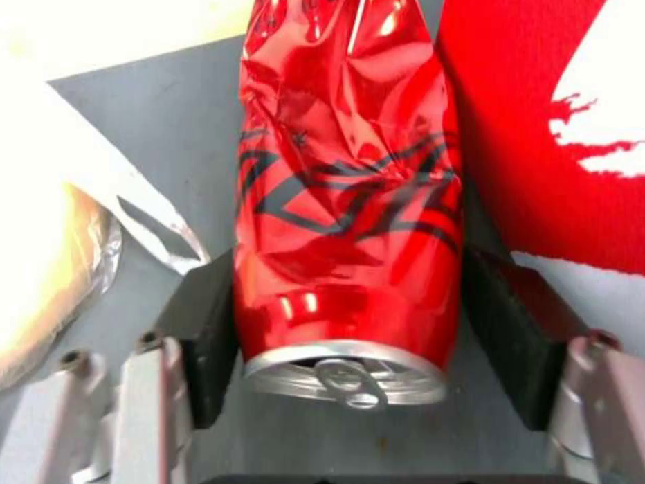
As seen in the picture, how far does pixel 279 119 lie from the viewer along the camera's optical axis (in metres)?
0.105

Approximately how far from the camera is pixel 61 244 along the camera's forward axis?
12.0 centimetres

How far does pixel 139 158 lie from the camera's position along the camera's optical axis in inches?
6.33

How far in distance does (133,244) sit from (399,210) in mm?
114

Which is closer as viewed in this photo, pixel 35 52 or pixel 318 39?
pixel 318 39

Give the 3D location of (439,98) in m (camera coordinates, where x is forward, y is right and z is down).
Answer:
(0.107, 0.038, -0.035)

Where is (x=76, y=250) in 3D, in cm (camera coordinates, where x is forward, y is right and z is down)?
(12.4, -9.1, 0.2)

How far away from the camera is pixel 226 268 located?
0.101 metres

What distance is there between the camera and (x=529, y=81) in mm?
90

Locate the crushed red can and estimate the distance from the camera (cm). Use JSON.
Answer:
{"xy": [347, 203], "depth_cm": 9.0}

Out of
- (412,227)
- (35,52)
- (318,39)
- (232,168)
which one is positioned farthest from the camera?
(35,52)

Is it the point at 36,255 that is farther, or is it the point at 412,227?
the point at 36,255

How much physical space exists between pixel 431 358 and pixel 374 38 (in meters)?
0.079

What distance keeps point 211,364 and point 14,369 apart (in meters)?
0.083

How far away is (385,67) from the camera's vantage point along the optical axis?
10.9 cm

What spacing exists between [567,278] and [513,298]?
0.063 ft

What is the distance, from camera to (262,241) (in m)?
0.088

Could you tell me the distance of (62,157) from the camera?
0.370 feet
